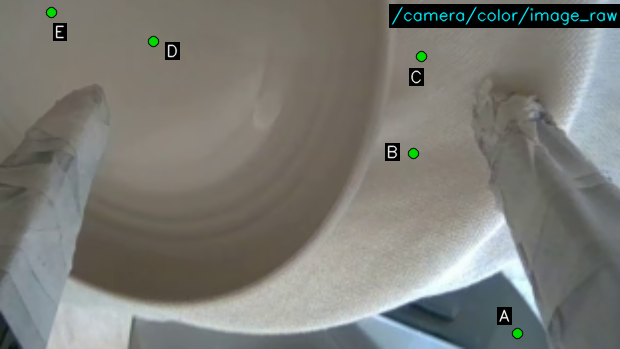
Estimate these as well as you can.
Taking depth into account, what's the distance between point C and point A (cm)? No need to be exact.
49 cm
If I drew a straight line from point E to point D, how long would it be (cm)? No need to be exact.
4 cm
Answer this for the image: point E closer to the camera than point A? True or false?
true
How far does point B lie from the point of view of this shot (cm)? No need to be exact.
17 cm
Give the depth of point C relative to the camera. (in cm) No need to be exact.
15 cm
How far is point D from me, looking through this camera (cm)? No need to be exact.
17 cm
